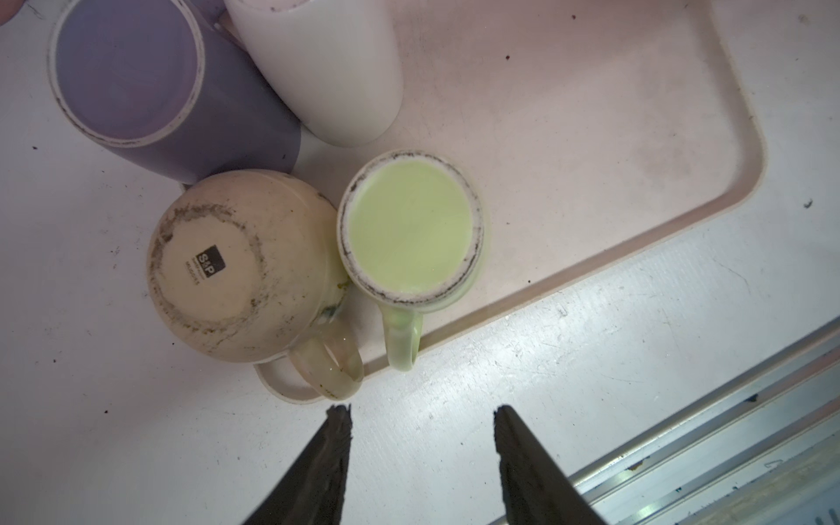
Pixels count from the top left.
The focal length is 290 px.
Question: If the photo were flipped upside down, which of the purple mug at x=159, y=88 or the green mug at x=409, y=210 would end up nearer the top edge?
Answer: the green mug

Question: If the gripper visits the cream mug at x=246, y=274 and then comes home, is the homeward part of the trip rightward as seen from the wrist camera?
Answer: yes

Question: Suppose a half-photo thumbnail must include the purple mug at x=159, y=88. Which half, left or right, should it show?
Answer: left

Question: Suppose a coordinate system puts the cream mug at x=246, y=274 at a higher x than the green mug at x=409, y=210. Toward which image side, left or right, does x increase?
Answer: left

